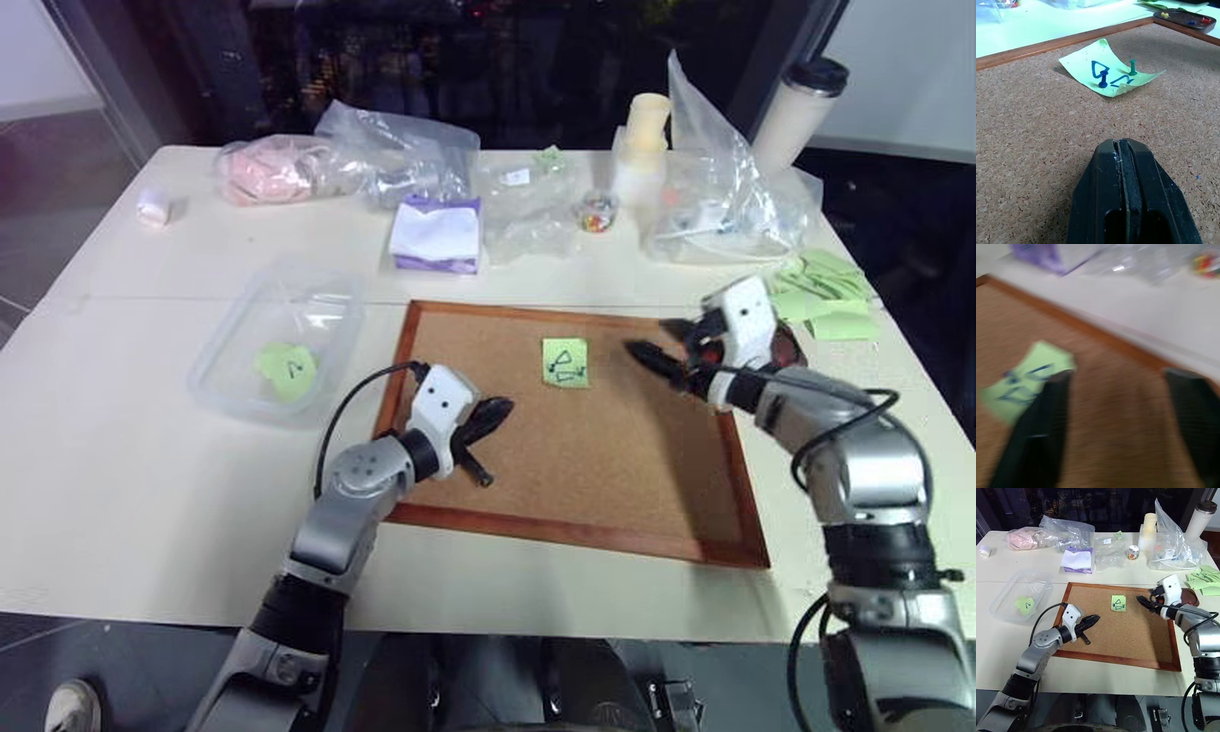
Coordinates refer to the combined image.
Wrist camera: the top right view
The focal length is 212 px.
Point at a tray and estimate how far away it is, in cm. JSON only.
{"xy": [1185, 19], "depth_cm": 33.0}
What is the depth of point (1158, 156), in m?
0.118
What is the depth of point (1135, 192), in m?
0.063
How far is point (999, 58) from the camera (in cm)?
18.6
